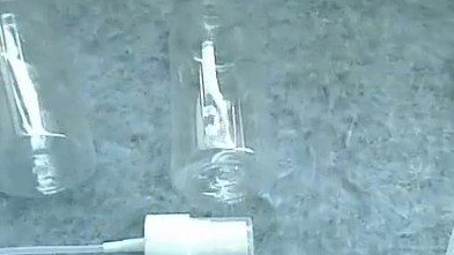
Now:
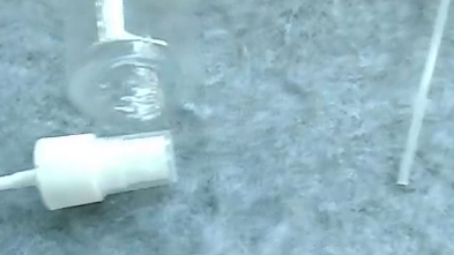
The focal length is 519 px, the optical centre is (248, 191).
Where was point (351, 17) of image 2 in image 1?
[403, 129]
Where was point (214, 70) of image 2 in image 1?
[285, 165]
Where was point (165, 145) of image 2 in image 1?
[247, 230]
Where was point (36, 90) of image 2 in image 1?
[138, 168]
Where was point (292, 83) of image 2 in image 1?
[351, 183]
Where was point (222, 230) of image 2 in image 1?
out of view
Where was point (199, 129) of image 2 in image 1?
[271, 215]
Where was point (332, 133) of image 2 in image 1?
[383, 229]
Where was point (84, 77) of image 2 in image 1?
[189, 170]
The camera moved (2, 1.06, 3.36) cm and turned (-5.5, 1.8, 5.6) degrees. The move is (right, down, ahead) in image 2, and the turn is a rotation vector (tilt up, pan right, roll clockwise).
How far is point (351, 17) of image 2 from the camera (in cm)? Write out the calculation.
Match in image 1: (403, 129)
Lens distortion: small
Corrected for the turn = (403, 129) rotated by (5.5, -1.8, -5.6) degrees = (379, 64)
Parallax in y = 64 - 17 = 47 px
Pixels from centre = 64 - 191 = -127 px
Depth = (focal length * move down - pixels from centre * move ahead) / parallax = (519 * 1.06 - (-127) * 3.36) / 47 = (550.14 - (-426.72)) / 47 = 976.86 / 47 = 20.8 cm
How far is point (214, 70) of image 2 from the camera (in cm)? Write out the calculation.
Match in image 1: (285, 165)
Lens distortion: small
Corrected for the turn = (285, 165) rotated by (5.5, -1.8, -5.6) degrees = (264, 112)
Parallax in x = 264 - 214 = 50 px
Pixels from centre = 264 - 248 = 16 px
Depth = (focal length * move right - pixels from centre * move ahead) / parallax = (519 * 2 - 16 * 3.36) / 50 = (1038 - 53.76) / 50 = 984.24 / 50 = 19.7 cm
